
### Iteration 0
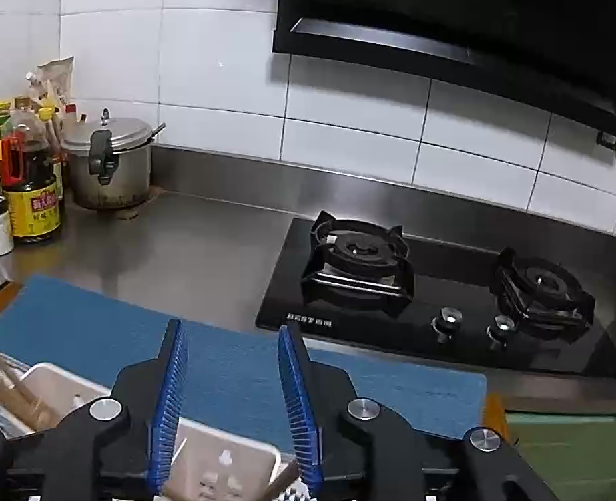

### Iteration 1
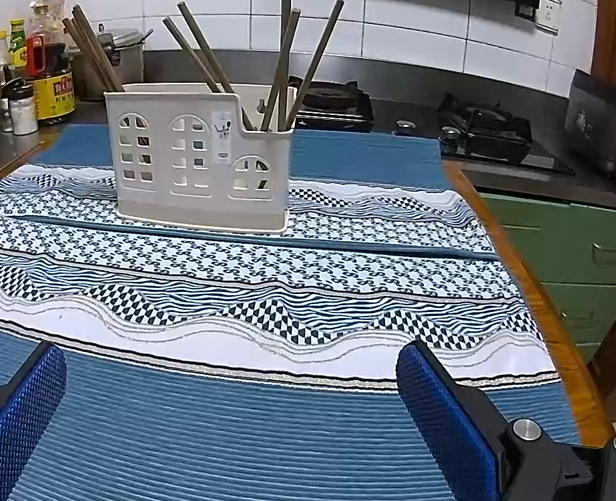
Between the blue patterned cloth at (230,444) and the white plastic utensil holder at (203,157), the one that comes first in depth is the blue patterned cloth.
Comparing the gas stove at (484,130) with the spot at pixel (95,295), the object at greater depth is the gas stove at (484,130).
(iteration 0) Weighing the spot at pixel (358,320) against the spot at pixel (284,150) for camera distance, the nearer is the spot at pixel (358,320).
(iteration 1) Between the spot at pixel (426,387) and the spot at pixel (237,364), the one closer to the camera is the spot at pixel (426,387).
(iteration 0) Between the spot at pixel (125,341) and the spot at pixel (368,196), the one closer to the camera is the spot at pixel (125,341).
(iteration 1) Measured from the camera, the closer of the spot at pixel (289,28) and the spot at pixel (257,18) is the spot at pixel (289,28).
